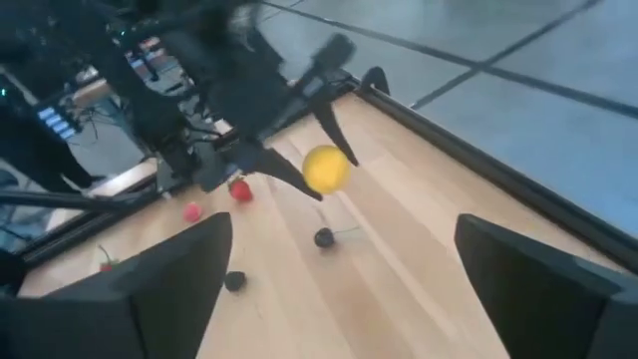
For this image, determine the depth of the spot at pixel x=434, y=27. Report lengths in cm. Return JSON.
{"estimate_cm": 293.1}
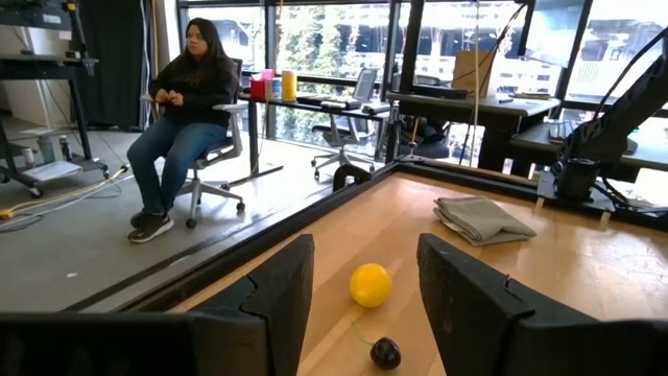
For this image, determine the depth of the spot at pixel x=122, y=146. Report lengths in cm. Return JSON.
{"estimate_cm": 347.2}
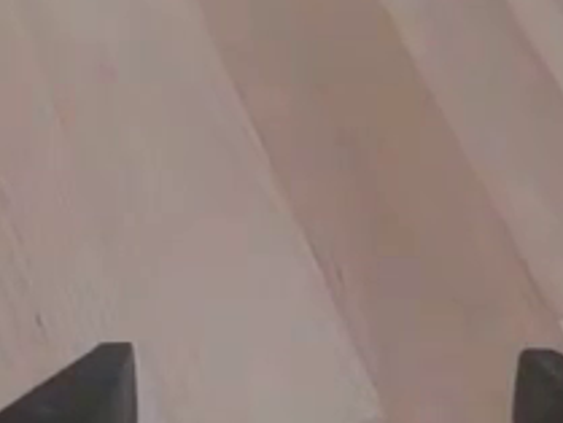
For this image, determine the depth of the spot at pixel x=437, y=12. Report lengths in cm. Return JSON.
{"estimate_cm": 25.2}
